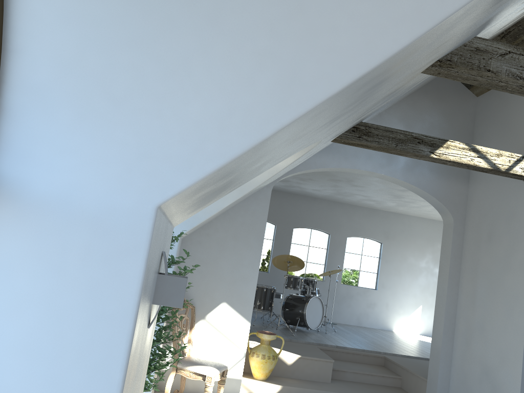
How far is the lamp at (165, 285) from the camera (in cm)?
199.0
